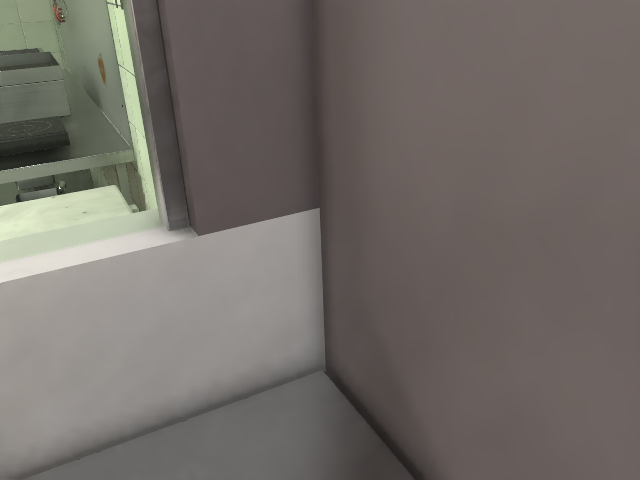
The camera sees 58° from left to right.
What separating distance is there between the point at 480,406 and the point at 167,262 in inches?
15.68

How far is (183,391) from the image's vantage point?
0.789 metres

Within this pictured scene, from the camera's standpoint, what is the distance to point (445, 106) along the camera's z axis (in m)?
0.497

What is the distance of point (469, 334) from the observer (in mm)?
543

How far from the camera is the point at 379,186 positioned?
626 mm

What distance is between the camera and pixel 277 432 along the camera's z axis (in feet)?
2.499

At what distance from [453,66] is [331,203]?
0.300 metres

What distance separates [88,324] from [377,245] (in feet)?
1.176

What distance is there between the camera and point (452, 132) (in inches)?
19.56

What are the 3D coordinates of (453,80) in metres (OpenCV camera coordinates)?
(0.112, -0.134, 0.480)

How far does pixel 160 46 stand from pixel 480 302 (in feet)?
1.435

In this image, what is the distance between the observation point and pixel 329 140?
707 mm

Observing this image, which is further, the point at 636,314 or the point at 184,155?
the point at 184,155

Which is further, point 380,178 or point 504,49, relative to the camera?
point 380,178

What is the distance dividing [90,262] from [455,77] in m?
0.450

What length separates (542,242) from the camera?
0.433m

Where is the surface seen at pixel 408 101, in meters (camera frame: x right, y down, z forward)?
(0.084, -0.132, 0.543)

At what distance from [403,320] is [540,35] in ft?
1.147

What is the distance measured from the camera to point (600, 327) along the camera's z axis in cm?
40.3

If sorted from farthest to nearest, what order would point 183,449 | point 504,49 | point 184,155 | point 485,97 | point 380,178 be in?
point 183,449 > point 184,155 > point 380,178 > point 485,97 > point 504,49

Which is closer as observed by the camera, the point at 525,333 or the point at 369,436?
the point at 525,333

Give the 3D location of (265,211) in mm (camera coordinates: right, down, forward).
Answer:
(-71, -37, 742)

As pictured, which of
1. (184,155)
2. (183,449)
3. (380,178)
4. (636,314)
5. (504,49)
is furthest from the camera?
(183,449)
